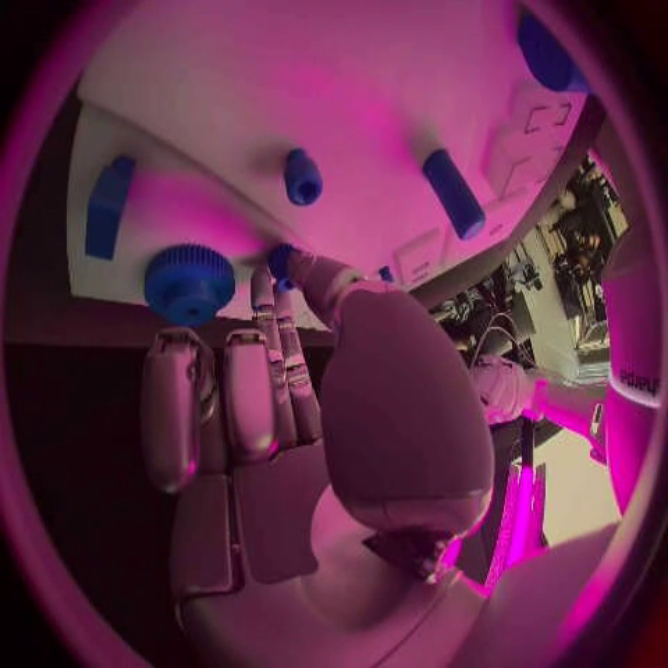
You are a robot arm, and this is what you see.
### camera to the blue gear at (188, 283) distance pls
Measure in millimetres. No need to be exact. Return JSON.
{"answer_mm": 90}

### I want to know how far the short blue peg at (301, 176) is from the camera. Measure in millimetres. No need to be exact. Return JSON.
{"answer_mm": 54}

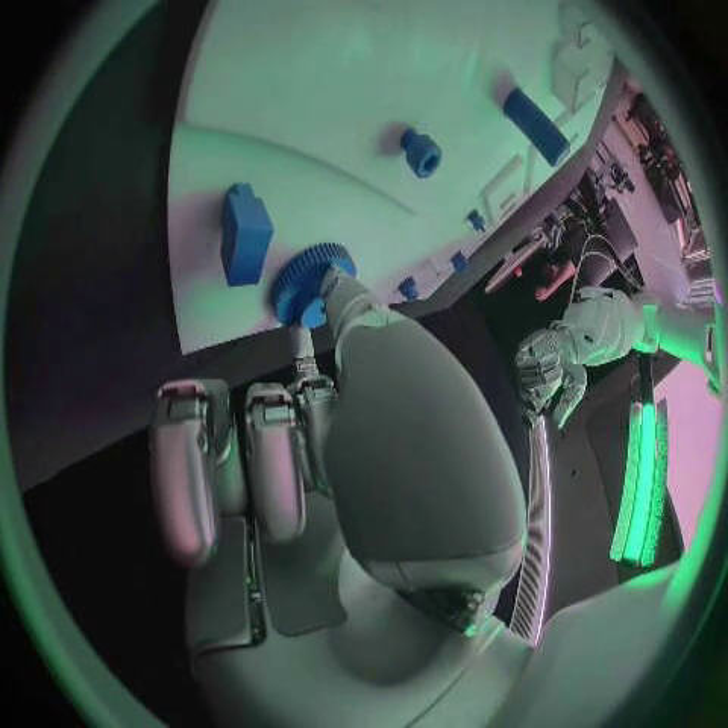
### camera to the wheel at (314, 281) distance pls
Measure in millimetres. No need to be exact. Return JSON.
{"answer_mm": 119}

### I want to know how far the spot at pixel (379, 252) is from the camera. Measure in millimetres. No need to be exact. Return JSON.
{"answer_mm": 157}

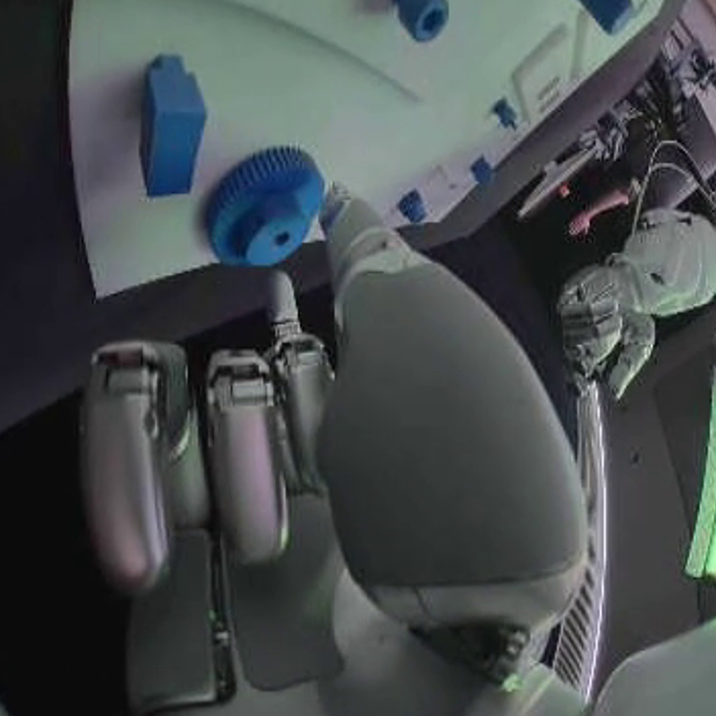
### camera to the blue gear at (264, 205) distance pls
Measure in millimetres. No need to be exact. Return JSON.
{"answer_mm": 106}

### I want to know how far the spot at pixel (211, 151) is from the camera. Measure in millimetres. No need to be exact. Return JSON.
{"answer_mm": 80}

